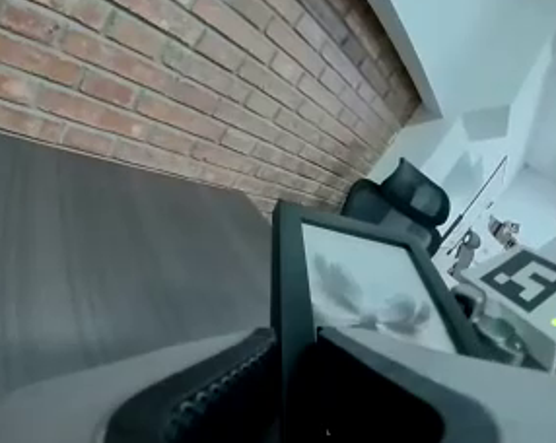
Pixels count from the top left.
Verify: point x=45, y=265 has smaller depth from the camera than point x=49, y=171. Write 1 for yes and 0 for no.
1
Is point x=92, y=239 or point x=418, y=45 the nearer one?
Point x=92, y=239
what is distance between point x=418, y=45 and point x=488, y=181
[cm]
About 203.0 centimeters
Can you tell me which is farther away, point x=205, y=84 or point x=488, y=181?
Point x=488, y=181
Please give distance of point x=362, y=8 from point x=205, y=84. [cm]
About 53.0 centimeters
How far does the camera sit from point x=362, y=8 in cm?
About 71.4 centimeters
